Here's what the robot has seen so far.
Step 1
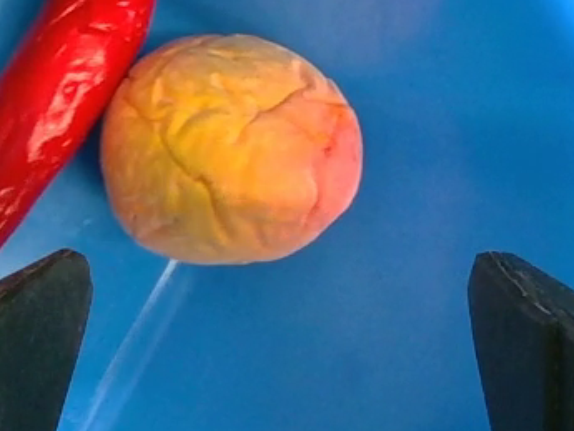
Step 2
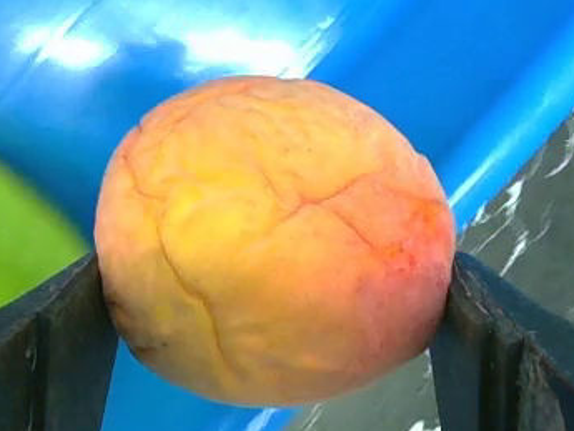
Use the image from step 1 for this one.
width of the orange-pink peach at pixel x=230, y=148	7 cm
